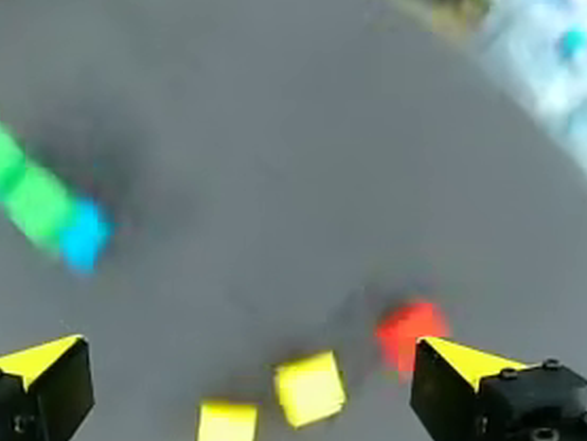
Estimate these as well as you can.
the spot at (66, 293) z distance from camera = 10 in
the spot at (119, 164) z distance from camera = 11 in
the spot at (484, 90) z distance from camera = 15 in
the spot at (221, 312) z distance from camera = 11 in
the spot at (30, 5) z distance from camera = 12 in
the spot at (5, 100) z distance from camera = 11 in
